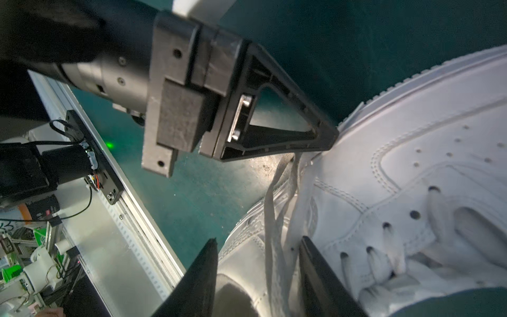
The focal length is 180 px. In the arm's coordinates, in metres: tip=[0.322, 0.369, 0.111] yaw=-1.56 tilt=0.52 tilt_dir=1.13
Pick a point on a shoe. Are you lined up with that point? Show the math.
Shoe: at (411, 137)
Where the gripper would land: (280, 202)
Offset right in the image ≈ 0.072 m
Offset up in the image ≈ 0.050 m
Image right, in the arm's axes = (cos(yaw), sin(yaw)) = (cos(-1.56), sin(-1.56)) = (0.011, -1.000)
Image up, in the arm's axes = (-sin(yaw), cos(yaw)) = (1.000, 0.011)
Move = offset right · image right + offset up · image up = 0.072 · (0.011, -1.000) + 0.050 · (1.000, 0.011) = (0.051, -0.071) m
New position = tip + move = (0.322, 0.369) + (0.051, -0.071) = (0.373, 0.298) m
Distance to move = √(0.051² + (-0.071)²) = 0.087 m
Lined up (within 0.02 m)? 0.087 ≥ 0.02, so no
